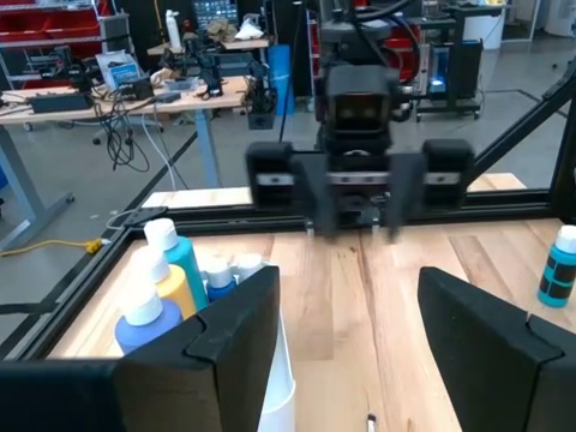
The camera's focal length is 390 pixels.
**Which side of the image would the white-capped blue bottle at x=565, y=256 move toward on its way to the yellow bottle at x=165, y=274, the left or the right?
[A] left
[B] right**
A

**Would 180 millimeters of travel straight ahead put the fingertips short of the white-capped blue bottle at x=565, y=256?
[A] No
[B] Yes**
B

